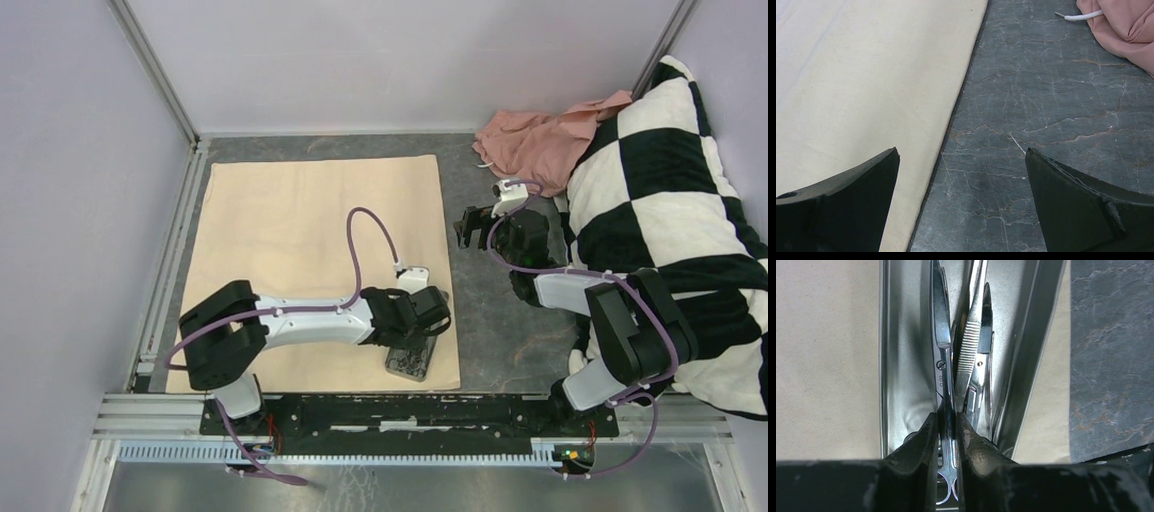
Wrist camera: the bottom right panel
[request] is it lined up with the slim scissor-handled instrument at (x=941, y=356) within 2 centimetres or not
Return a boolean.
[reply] False
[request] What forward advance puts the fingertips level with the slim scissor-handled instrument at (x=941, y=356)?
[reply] About 2 centimetres.
